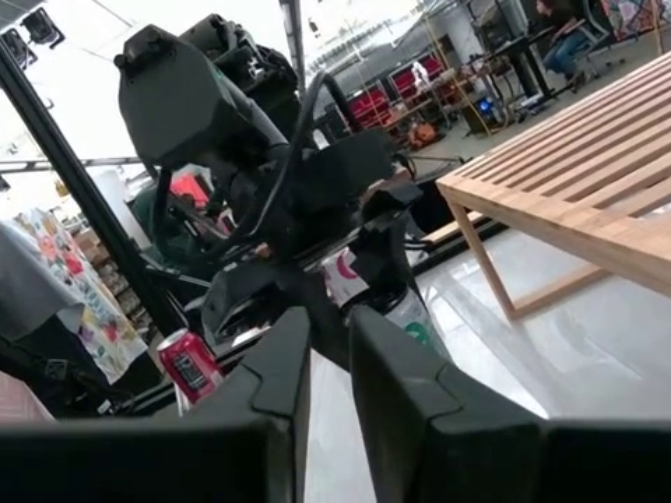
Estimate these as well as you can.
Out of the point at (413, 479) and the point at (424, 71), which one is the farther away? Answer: The point at (424, 71).
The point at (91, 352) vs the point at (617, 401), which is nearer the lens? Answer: The point at (617, 401).
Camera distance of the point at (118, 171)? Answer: 4.37 meters.
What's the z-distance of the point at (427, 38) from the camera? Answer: 4.86 meters.
